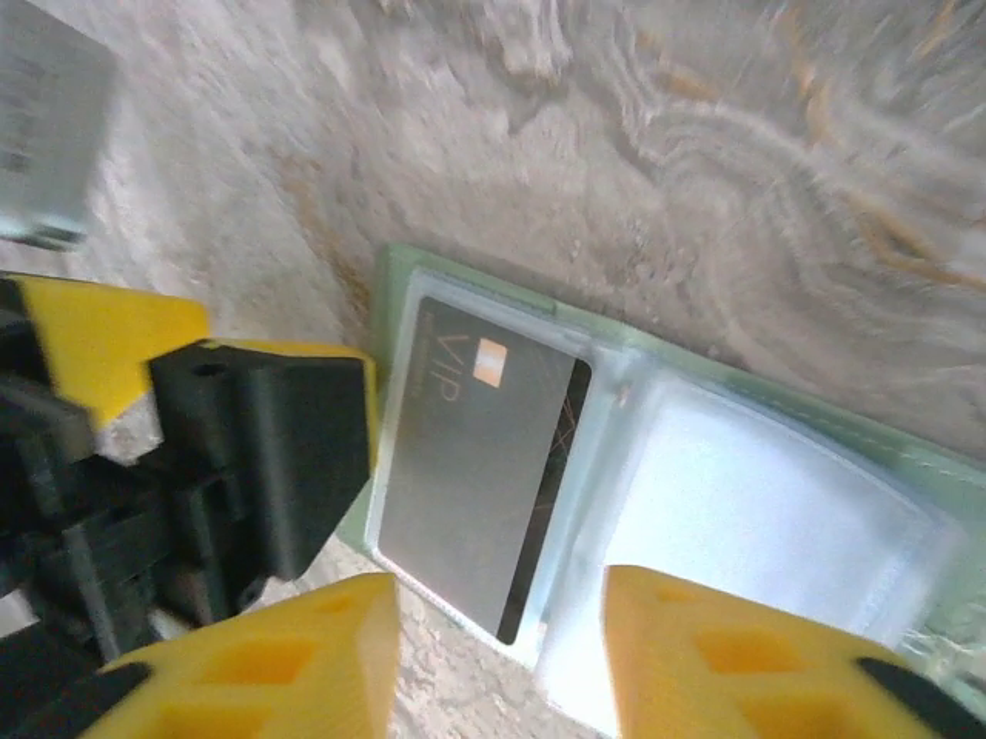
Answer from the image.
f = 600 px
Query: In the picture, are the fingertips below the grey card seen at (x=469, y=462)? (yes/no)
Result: Yes.
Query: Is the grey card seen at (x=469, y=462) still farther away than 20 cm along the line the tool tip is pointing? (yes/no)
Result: no
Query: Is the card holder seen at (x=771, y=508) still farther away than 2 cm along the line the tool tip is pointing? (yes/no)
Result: yes
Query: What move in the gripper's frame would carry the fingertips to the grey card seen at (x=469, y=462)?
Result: It's 0.8 cm to the left, 2.2 cm down and 7.1 cm forward.
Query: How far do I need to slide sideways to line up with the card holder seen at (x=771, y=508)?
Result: About 5.9 cm to the right, I think.
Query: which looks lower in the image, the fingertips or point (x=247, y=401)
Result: The fingertips are lower in the image.
